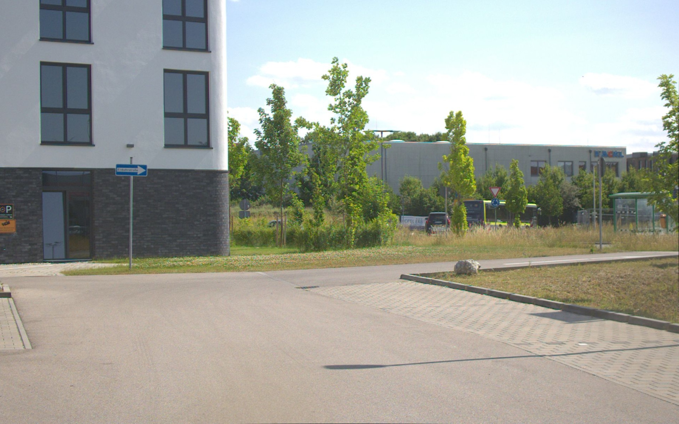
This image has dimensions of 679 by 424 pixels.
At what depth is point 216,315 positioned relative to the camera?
59.7 ft

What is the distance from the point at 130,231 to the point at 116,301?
57.9ft

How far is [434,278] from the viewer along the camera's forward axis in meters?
26.0

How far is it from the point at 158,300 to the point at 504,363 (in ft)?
33.6

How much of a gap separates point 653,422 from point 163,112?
1235 inches

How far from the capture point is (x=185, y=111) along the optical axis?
39716mm

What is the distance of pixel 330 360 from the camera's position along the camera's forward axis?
12.6 metres

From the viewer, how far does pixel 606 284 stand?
26.1 meters

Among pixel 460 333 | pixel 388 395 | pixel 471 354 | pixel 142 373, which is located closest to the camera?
pixel 388 395

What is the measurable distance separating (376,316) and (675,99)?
27.8ft

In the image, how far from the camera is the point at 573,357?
13.2m

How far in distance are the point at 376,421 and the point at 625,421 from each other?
1850 mm

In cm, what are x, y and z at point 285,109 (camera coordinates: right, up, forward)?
(-211, 402, 5000)

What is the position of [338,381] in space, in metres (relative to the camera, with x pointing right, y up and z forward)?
(0.01, -1.56, 10.99)

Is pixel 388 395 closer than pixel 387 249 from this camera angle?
Yes

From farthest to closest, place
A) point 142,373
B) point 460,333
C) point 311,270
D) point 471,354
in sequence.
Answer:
point 311,270 > point 460,333 > point 471,354 > point 142,373

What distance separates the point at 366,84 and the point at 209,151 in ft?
23.0

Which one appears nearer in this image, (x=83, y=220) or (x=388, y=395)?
(x=388, y=395)

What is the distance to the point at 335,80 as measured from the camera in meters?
44.1

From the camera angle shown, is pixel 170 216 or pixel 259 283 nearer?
pixel 259 283

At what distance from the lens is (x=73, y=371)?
37.5 feet

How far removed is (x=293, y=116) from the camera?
49.7 metres

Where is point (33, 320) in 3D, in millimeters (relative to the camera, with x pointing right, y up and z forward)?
(-4297, -1593, 17164)
